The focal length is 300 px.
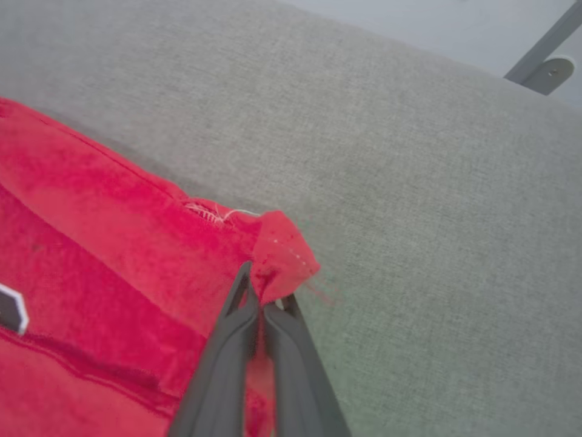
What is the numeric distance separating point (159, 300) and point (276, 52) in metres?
0.194

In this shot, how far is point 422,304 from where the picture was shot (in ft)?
0.593

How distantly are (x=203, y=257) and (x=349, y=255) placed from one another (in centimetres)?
8.5

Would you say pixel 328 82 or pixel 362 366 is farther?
pixel 328 82

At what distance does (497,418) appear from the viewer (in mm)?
169

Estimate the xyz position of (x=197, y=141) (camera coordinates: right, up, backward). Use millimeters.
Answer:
(-60, 50, -188)

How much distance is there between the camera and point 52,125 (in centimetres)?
15.8

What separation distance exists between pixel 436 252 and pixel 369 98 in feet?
0.385

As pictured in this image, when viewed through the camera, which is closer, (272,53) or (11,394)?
(11,394)

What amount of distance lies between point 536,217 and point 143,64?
290mm

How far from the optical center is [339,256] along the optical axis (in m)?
0.180

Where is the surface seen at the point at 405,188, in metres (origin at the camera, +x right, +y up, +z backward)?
(0.073, 0.019, -0.203)

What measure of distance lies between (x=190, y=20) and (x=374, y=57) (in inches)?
5.84

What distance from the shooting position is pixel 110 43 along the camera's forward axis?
20.5 cm

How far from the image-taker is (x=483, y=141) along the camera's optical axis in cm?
23.1

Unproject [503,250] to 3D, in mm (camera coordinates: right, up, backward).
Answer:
(132, -20, -201)

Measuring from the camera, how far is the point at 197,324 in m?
0.142

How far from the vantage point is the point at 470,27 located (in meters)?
0.382

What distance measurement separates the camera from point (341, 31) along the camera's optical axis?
0.811ft

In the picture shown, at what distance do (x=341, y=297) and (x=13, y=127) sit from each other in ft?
0.706
